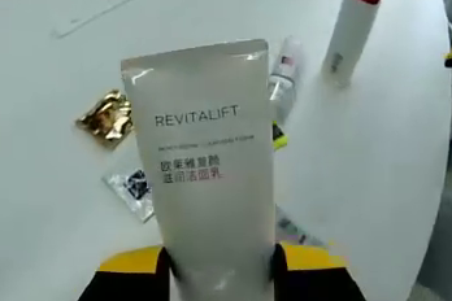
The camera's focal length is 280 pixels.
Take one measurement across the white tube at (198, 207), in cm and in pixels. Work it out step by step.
Real span ≈ 4.2 cm
Edge pixels: (156, 214), (273, 197)
Span in pixels = sqrt((273 - 156)^2 + (214 - 197)^2) = 118 px
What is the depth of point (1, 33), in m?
0.433
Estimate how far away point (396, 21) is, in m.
0.456
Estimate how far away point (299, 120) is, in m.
0.290
